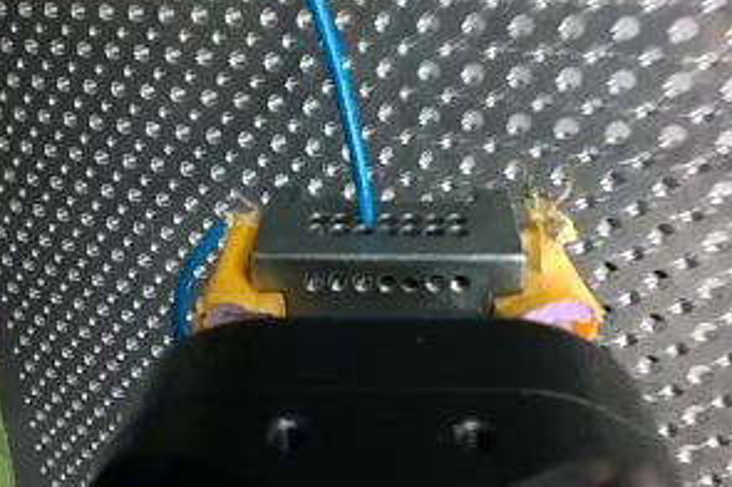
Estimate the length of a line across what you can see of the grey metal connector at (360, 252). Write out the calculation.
Real size ≈ 4.3 cm
Edges: (254, 252), (522, 252)
Apparent size = 522 − 254 = 268 px
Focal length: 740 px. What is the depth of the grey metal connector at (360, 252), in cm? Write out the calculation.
Depth = focal length × real size ÷ apparent size = 740 × 4.3 ÷ 268 = 11.9 cm
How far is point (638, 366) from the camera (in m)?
0.339
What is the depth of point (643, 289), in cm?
32.8
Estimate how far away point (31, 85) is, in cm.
44.9
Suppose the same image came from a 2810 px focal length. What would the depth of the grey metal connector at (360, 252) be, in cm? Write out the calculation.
Depth = focal length × real size ÷ apparent size = 2810 × 4.3 ÷ 268 = 45.1 cm
